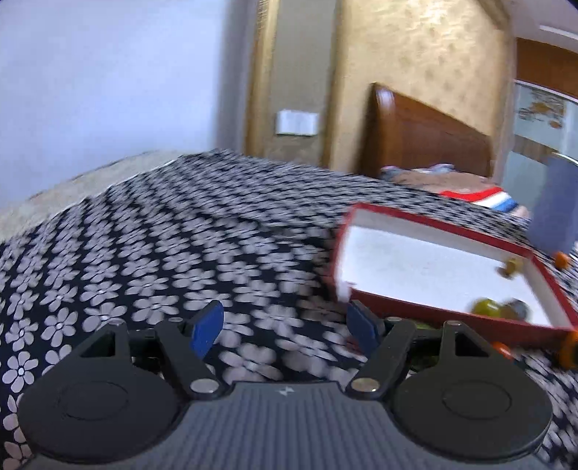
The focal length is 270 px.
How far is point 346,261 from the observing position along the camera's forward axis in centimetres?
29.4

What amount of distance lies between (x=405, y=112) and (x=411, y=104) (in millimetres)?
89

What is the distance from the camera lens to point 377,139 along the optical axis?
1213 mm

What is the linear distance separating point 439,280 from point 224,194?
353 millimetres

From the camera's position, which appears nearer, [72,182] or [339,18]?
[72,182]

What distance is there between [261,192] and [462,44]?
2.13 m

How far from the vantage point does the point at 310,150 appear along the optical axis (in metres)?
1.10

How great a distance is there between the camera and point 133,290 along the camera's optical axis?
208mm

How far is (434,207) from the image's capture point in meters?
0.54

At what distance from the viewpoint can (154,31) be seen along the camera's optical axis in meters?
0.65

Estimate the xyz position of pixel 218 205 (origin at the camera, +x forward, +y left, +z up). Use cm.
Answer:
(40.5, 10.6, 4.5)

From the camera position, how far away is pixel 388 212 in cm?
36.0

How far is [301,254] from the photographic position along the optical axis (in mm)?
303

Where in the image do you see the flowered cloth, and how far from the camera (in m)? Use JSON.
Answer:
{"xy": [142, 260], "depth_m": 0.256}

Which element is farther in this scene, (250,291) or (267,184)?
(267,184)

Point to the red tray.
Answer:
[454, 314]

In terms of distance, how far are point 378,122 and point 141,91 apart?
40.62 inches

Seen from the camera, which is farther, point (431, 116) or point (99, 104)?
point (431, 116)

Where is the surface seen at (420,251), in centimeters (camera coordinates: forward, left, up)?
(33.5, -17.5, -2.2)
